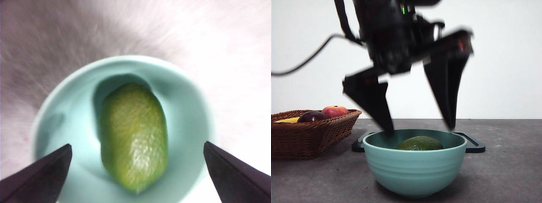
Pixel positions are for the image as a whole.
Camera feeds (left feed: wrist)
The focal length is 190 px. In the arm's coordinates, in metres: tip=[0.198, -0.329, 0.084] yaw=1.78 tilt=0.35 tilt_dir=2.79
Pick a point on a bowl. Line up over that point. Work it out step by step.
Bowl: at (186, 110)
Spot straight below the gripper: (136, 142)
Gap right in the picture ≈ 0.051 m
Gap up in the picture ≈ 0.019 m
Picture right, in the arm's axes = (cos(yaw), sin(yaw)) = (cos(1.78), sin(1.78)) = (-0.208, 0.978)
Picture up, in the arm's axes = (-sin(yaw), cos(yaw)) = (-0.978, -0.208)
Move = gap right * picture right + gap up * picture up = 0.051 * (-0.208, 0.978) + 0.019 * (-0.978, -0.208) = (-0.029, 0.046) m
New position = tip + move = (0.198, -0.329) + (-0.029, 0.046) = (0.169, -0.283) m
Distance to move = sqrt((-0.029)^2 + 0.046^2) = 0.054 m
Lined up to begin with (within 0.02 m)? 0.054 >= 0.02, so no
